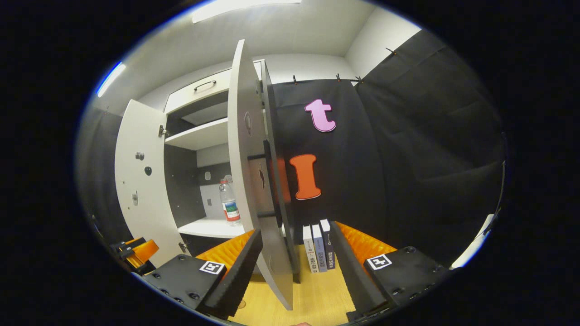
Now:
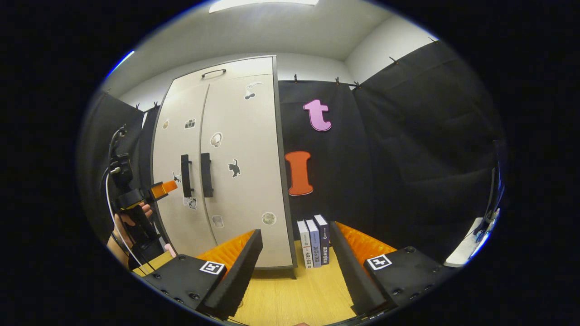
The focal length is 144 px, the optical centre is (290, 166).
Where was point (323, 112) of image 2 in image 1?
[326, 112]
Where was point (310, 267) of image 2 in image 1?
[316, 272]
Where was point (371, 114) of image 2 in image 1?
[376, 109]
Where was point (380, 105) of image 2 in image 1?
[384, 99]
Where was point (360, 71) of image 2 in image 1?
[361, 65]
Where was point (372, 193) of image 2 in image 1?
[384, 193]
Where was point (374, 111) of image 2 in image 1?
[379, 106]
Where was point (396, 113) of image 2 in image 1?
[401, 107]
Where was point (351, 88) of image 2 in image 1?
[354, 83]
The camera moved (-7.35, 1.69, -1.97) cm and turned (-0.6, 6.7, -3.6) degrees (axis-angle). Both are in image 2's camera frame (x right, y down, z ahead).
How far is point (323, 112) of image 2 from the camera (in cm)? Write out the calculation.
Same point in image 1: (326, 112)
Lens distortion: too large to triangulate
Estimated depth ≈ 100.3 cm
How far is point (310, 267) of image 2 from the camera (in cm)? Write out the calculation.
Same point in image 1: (316, 272)
Lens distortion: too large to triangulate
Estimated depth ≈ 53.8 cm
